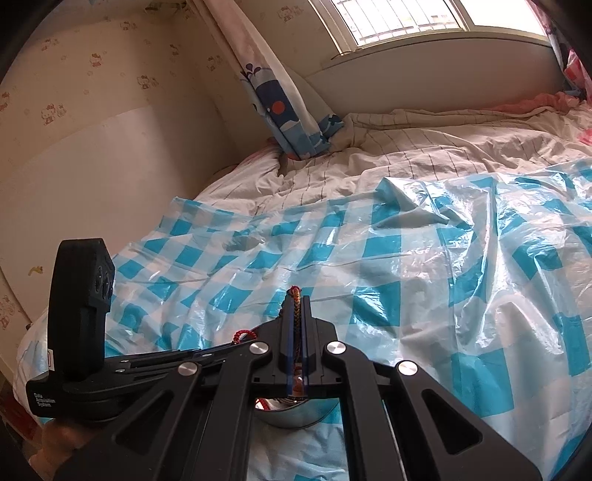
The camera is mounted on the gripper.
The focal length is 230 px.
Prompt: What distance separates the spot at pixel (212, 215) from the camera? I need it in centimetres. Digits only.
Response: 61.5

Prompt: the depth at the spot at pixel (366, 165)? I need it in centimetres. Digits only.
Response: 61.1

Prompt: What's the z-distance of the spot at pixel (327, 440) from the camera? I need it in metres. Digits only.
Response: 0.132

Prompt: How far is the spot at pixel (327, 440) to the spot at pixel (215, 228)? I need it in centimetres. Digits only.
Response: 55.3

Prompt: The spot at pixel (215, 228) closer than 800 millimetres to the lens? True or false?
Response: True

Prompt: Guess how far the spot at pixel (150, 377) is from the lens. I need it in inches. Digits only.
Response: 3.1

